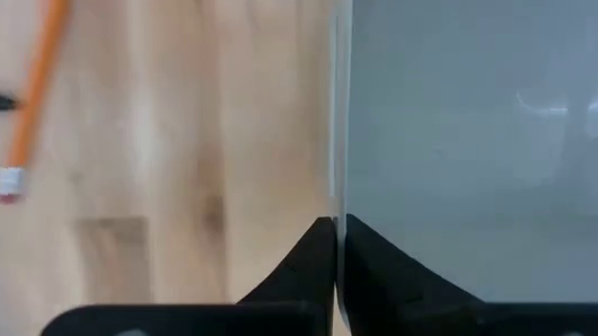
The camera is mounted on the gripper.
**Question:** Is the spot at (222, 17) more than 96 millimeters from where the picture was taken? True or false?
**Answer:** true

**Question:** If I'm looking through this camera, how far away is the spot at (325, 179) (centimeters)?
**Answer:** ~21.8 centimeters

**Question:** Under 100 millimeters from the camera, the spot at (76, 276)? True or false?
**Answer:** false

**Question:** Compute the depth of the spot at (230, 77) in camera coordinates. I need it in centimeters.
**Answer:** ~20.3 centimeters

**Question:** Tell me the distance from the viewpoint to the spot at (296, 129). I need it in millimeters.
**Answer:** ~211 millimeters

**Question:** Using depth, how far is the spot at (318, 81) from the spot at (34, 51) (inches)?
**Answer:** ~5.9 inches

